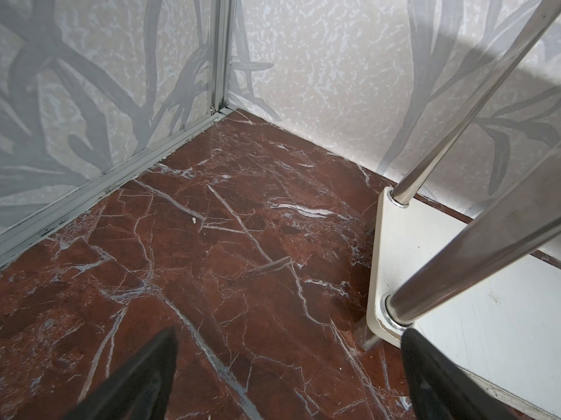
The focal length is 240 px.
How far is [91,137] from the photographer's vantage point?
329mm

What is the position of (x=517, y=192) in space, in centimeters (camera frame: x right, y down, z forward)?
(12.4, -0.9, 11.7)

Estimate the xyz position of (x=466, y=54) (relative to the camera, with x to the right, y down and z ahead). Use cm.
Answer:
(29.3, -23.0, 35.7)

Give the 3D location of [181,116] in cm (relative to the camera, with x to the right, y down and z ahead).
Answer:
(-19.5, -17.5, 47.7)

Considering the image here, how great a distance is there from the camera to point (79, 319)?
0.662ft

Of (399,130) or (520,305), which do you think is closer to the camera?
(520,305)

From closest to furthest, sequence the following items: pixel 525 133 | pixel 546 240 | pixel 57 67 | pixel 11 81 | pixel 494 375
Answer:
pixel 546 240
pixel 494 375
pixel 11 81
pixel 57 67
pixel 525 133

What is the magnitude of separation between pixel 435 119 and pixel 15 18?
0.560m

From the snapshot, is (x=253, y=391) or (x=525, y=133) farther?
(x=525, y=133)

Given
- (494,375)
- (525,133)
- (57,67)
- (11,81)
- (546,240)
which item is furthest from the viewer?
(525,133)

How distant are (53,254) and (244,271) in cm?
17.7

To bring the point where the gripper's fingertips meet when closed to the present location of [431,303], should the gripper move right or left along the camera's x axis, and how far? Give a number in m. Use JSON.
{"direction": "right", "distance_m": 0.104}

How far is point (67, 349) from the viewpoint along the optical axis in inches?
7.38

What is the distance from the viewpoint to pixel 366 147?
1.620ft

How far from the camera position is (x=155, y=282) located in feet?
0.769

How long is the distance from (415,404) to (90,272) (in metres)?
0.266

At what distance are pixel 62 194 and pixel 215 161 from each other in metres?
0.198

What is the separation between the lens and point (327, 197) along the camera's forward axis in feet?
1.263

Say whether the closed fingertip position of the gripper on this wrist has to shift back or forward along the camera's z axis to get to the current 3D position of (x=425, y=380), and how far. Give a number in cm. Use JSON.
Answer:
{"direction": "back", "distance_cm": 1.8}

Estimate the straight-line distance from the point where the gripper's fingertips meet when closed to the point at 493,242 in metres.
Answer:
0.122

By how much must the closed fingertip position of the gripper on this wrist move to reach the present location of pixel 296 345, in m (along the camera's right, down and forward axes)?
(0.012, 0.071, 0.132)

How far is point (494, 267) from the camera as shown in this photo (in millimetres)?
125

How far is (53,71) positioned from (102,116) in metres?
0.070

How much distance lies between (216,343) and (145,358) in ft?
0.491

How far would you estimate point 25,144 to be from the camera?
0.875ft

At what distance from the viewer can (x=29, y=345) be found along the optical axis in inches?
7.26
